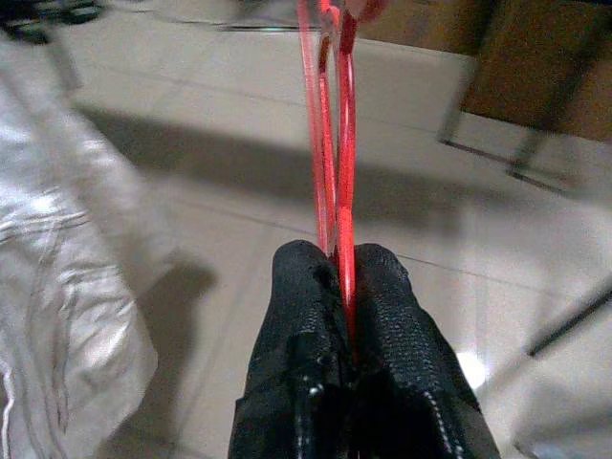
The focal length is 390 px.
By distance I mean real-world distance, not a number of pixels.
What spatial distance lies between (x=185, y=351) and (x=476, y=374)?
61.0 centimetres

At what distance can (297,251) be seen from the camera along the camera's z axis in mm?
80

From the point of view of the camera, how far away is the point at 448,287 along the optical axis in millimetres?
920

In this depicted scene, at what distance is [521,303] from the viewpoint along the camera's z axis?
0.893m

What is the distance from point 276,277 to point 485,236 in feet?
3.404

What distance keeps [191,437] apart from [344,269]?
76.4cm

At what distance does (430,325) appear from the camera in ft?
0.217

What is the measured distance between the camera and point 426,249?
98.1cm

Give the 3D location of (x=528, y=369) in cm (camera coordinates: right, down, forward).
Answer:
(46.0, 29.5, 80.8)

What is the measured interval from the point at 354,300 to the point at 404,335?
1.4 centimetres

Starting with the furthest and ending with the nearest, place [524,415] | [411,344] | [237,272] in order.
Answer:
1. [237,272]
2. [524,415]
3. [411,344]

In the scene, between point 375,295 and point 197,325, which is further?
point 197,325

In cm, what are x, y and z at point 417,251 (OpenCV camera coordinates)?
(27.6, 5.8, 97.7)

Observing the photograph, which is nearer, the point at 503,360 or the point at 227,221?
the point at 503,360

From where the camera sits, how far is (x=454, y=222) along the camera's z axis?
103.1 cm

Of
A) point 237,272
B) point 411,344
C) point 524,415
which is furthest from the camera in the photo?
point 237,272

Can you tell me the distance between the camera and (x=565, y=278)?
36.55 inches

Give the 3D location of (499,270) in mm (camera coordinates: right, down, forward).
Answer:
(468, 103, 945)

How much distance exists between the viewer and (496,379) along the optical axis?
0.796 m

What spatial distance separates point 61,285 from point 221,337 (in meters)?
0.540

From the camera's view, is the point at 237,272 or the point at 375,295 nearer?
the point at 375,295

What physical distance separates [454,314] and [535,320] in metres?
0.179

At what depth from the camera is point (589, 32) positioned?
1.002m
